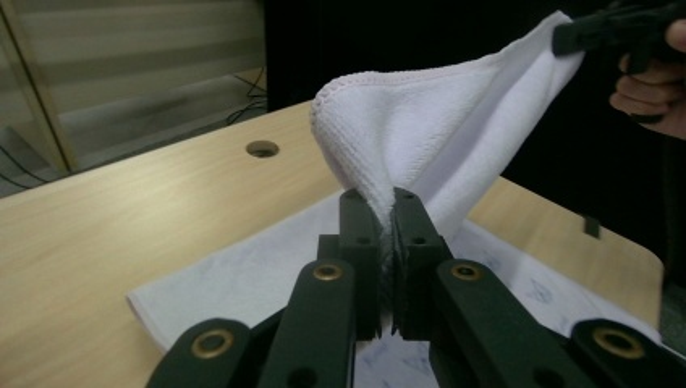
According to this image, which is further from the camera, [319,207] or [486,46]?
[486,46]

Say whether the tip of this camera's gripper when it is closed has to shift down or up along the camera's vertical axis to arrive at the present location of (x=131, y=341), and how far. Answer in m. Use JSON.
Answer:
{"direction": "down", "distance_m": 0.113}

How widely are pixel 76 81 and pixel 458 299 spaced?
1577 millimetres

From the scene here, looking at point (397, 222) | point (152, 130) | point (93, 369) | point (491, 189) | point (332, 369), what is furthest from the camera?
point (152, 130)

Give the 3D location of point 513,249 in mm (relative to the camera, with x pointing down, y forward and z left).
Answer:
(69, 434, -211)

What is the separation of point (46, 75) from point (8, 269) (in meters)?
1.174

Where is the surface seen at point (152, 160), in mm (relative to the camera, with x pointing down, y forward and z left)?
(-45, 469, 256)

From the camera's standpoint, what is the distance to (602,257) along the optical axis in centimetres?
44.5

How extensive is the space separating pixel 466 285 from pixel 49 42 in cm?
151.7

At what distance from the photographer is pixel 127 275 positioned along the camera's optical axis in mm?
329

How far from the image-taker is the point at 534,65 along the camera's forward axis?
26.3 cm

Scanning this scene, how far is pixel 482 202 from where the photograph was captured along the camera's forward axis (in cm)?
50.4

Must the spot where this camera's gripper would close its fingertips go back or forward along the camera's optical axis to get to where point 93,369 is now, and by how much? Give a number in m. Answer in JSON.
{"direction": "forward", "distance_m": 0.150}

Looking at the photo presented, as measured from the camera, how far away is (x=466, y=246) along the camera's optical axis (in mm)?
427

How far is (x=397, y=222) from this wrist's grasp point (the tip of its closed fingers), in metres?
0.024

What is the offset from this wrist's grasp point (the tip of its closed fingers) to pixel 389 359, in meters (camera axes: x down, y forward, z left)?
(0.136, 0.189, -0.030)

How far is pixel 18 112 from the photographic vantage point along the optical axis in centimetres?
114.1

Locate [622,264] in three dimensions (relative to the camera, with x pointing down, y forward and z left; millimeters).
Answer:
(89, 441, -353)

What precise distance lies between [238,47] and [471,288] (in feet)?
6.188

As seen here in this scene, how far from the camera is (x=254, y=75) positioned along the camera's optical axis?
84.64 inches

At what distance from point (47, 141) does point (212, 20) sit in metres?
0.804

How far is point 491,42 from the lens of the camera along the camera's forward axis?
0.994 metres

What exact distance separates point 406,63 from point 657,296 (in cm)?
97.3

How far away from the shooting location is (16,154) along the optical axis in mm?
1343

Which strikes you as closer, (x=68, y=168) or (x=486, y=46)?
(x=486, y=46)

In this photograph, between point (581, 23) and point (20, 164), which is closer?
point (581, 23)

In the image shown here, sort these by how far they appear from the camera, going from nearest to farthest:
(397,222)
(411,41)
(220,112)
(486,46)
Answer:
(397,222) < (486,46) < (411,41) < (220,112)
